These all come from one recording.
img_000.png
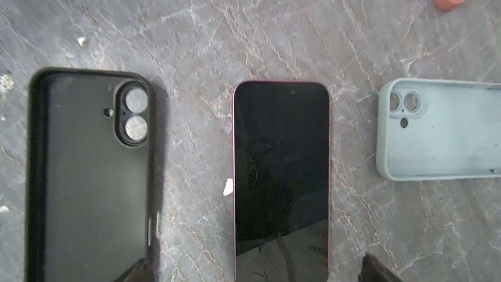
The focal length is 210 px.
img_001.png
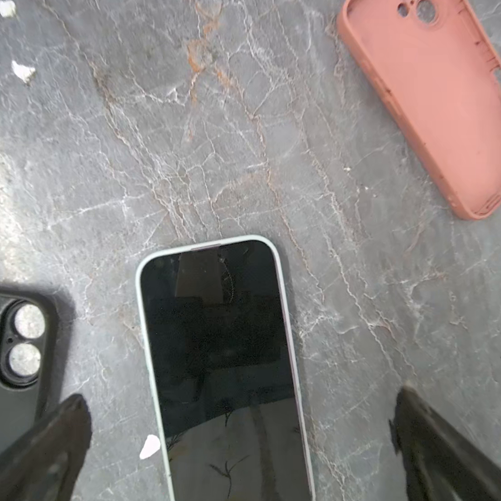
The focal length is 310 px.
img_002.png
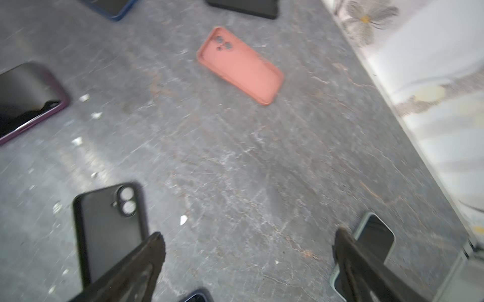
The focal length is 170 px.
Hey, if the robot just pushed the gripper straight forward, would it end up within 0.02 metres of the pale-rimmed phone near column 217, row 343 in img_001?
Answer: No
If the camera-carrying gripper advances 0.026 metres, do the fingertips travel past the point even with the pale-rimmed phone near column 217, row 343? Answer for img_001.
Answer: No
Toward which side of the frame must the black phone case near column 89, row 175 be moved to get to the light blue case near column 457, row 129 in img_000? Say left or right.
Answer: Right
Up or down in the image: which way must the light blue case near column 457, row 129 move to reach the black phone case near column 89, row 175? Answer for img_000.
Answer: Down
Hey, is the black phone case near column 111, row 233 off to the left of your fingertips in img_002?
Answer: Yes
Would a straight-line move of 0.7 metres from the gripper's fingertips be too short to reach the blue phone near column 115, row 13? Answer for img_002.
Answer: No
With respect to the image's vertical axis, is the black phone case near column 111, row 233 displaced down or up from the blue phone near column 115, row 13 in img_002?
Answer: Down
